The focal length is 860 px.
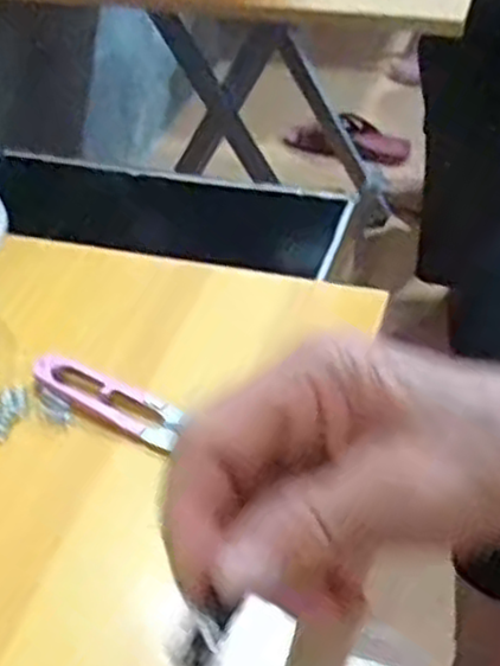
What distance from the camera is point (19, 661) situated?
312 mm

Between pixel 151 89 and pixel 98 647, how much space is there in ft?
4.39

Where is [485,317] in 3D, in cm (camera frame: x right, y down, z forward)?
(29.3, -2.0, 107.1)

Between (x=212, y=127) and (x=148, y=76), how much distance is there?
49.1cm

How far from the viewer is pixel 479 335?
1.08 m

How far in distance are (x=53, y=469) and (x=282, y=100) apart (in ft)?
4.24

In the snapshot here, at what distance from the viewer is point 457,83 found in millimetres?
947

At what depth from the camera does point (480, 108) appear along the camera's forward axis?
3.165 ft

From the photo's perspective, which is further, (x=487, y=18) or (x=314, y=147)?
(x=314, y=147)

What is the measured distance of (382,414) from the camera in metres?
0.23

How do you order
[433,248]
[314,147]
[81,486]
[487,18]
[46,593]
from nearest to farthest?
[46,593] < [81,486] < [487,18] < [433,248] < [314,147]

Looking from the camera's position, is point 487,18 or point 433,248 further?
point 433,248

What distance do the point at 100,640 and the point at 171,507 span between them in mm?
111

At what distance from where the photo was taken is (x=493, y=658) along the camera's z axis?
63.2 cm

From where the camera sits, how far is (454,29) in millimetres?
781

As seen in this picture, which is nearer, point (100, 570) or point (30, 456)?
point (100, 570)

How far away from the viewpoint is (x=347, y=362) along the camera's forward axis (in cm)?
23.5

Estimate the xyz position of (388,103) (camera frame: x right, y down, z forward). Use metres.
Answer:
(0.275, -0.457, 1.714)

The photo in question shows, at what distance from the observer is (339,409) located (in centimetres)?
23.6

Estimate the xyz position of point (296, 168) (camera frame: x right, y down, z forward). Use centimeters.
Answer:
(8.6, -30.2, 158.1)

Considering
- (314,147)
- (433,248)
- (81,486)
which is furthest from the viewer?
(314,147)

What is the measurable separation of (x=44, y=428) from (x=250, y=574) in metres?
0.20

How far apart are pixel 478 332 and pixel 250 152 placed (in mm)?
369
